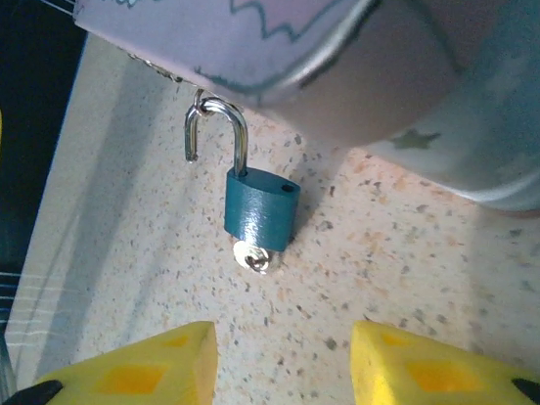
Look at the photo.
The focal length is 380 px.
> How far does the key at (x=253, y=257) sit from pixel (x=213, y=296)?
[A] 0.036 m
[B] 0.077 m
[A]
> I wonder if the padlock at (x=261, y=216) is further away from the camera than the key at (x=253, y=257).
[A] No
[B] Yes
[A]
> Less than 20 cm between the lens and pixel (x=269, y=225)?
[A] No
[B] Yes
[B]
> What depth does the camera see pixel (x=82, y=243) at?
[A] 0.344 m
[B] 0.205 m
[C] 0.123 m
[A]
